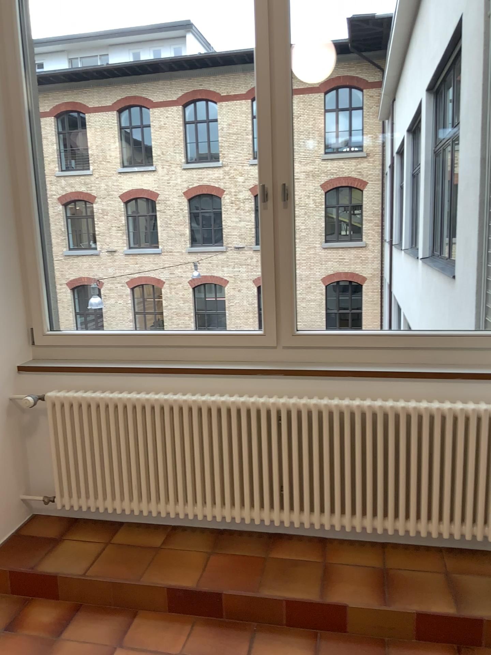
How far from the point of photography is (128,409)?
2.55 m

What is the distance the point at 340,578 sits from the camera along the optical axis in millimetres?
2229

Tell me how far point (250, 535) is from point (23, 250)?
1820 millimetres

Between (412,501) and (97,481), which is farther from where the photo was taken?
(97,481)

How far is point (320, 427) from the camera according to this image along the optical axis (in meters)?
2.42

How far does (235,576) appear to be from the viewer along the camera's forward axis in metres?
2.26

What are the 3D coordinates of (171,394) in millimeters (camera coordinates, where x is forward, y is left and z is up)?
(2564, 345, -348)

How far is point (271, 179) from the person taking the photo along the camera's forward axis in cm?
239

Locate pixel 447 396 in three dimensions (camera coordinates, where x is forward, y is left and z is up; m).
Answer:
(2.34, -0.87, -0.33)

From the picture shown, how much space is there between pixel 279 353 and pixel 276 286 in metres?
0.31

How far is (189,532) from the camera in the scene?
265 cm

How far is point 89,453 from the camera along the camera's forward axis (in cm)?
265

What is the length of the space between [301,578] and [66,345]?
1.55 meters

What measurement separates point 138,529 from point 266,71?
2211 millimetres

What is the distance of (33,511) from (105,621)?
0.84 meters

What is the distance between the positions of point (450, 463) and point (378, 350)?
1.84 ft

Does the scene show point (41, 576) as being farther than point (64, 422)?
No

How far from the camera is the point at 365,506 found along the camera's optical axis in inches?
94.9

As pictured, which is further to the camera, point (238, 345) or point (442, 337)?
point (238, 345)

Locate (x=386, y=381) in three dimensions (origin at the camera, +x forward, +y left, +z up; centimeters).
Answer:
(243, -64, -27)

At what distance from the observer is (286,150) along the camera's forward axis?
7.92ft
